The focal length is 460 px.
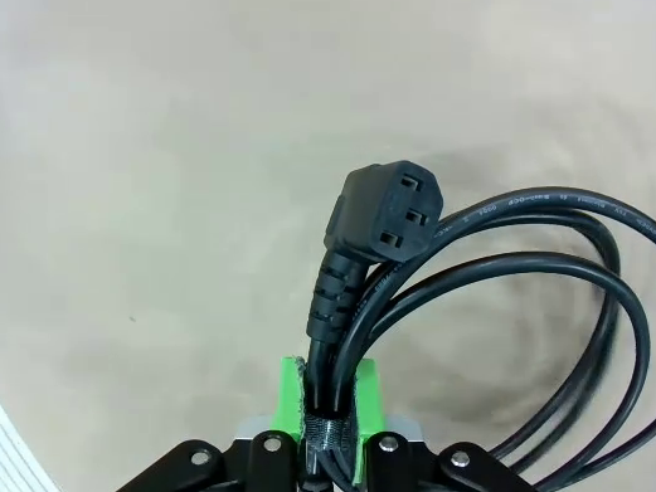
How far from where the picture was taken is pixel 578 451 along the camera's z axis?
0.196m

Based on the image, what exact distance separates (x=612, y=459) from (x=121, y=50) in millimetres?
317

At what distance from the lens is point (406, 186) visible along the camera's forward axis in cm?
11.2

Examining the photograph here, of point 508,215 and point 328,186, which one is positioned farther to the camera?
point 328,186

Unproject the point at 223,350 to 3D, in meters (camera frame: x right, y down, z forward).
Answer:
(-0.050, 0.050, 0.209)

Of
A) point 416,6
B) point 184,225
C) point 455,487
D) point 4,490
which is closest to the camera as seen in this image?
point 455,487

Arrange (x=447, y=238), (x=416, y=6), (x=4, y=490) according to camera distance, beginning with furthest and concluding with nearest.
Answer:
(x=4, y=490) > (x=416, y=6) > (x=447, y=238)

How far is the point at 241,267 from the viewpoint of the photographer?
20.1cm

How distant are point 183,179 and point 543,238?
162 mm

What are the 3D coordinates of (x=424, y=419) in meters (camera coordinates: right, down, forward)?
(0.047, 0.082, 0.202)

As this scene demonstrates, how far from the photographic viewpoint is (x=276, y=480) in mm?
85

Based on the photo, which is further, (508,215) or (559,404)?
(559,404)

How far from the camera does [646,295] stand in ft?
0.589

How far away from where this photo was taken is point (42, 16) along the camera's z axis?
0.193 metres

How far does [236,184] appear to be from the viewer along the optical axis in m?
0.195

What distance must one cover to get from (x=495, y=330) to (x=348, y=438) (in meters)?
0.092

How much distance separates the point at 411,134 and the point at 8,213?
0.220m

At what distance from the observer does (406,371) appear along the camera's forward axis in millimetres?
199

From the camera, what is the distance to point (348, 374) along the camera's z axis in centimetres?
12.9

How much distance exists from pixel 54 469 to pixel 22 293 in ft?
0.416

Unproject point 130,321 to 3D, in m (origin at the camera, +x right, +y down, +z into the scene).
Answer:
(-0.100, 0.038, 0.213)

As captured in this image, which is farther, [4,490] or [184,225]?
[4,490]

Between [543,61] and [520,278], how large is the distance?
0.096 metres
